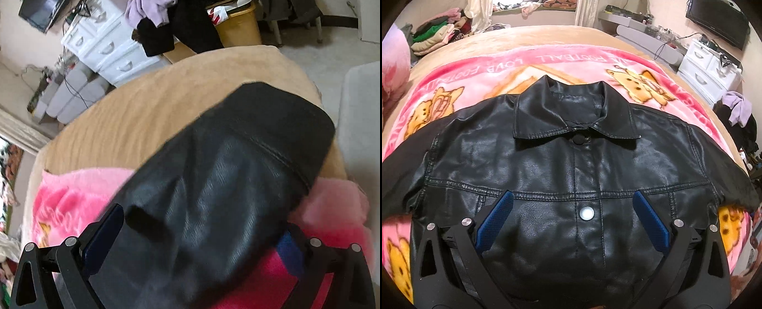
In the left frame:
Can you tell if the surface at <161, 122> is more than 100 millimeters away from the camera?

Yes.

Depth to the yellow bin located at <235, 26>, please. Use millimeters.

578 millimeters.

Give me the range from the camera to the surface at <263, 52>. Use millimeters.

168 millimeters.

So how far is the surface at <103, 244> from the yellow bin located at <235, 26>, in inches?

32.9 inches.

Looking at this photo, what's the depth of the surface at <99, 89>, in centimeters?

114.3 centimeters.

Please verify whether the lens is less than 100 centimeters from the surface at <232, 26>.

Yes.

